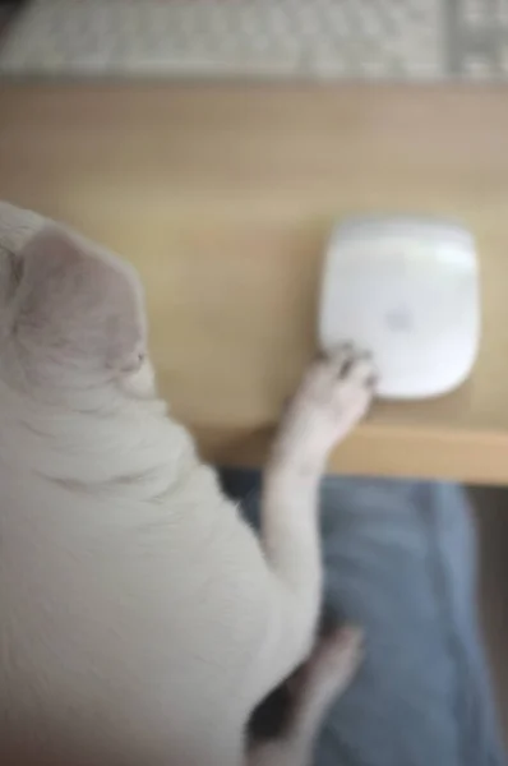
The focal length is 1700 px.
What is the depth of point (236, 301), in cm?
65.6
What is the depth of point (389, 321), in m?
0.62
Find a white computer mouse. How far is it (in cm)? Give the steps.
Position in the image: (403, 301)
Edges: (364, 218), (448, 391)
Apparent span = sqrt((448 - 364)^2 + (391 - 218)^2) = 192 px
Real span ≈ 7.0 cm
Depth = focal length * real span / apparent span = 1700 * 7.0 / 192 = 62.0 cm
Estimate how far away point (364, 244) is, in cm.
62.9
